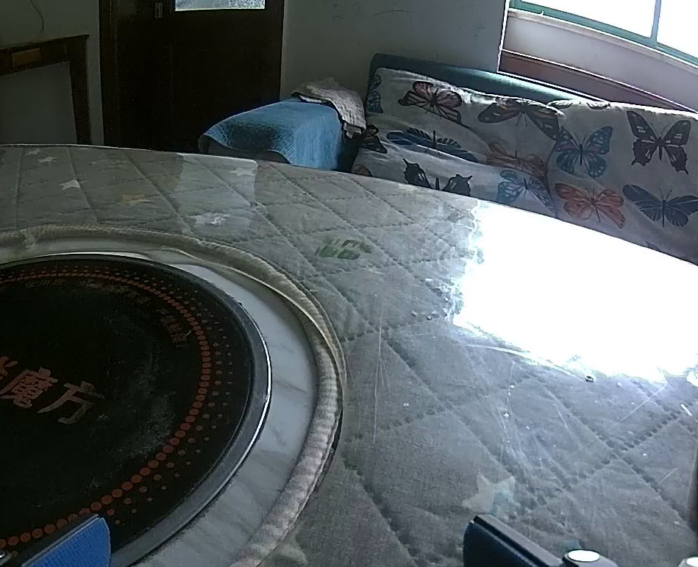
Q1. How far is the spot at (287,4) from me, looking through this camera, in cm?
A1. 186.8

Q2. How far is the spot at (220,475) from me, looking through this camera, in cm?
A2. 16.8

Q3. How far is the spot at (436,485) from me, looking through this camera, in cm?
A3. 17.3

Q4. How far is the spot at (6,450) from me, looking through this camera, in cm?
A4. 16.3

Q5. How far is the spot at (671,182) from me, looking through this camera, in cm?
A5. 146.0

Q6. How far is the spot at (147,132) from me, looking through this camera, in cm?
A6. 244.7

